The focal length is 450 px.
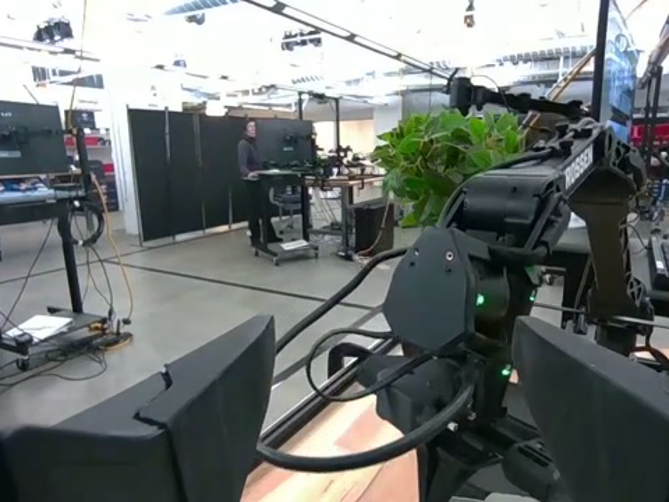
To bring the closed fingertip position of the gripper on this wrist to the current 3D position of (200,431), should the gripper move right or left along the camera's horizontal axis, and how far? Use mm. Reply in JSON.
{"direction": "left", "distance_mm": 35}

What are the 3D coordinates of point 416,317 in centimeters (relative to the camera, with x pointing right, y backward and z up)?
(5.2, -28.6, -4.2)

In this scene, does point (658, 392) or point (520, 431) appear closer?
point (658, 392)

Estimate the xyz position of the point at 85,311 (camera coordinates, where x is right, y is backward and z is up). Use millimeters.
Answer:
(-2106, -3900, -516)

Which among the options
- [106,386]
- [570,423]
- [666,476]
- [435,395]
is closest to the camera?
[666,476]

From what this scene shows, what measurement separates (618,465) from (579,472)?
0.038ft

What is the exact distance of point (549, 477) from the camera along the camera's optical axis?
0.908 feet

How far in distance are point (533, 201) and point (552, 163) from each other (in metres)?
0.114

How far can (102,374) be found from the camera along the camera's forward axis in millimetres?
3023

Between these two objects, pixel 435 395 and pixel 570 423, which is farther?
pixel 435 395

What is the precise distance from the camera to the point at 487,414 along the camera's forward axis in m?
0.335

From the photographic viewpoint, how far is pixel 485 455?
12.99 inches

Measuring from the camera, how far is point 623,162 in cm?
47.2

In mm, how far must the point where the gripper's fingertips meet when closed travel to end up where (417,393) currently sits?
220

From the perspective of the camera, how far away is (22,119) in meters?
3.100

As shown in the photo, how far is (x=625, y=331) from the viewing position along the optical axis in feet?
2.174

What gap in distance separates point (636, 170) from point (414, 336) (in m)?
0.370

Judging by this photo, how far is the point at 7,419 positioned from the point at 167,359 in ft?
3.033

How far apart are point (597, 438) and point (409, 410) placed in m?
0.247

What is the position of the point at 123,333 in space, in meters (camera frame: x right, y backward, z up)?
(-1.629, -3.545, -0.642)

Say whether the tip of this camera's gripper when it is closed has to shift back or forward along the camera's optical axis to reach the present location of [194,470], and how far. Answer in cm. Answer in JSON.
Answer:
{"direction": "back", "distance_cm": 4.4}

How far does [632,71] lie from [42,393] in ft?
10.952

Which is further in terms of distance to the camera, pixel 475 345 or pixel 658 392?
pixel 475 345

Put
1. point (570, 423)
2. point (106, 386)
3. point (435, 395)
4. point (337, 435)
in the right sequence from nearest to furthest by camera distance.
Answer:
1. point (570, 423)
2. point (435, 395)
3. point (337, 435)
4. point (106, 386)

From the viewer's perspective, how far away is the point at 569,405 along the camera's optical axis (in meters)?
0.081

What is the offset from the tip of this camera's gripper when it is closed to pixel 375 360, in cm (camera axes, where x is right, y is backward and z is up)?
(2.3, -30.5, -8.1)

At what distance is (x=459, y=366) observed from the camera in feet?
1.029
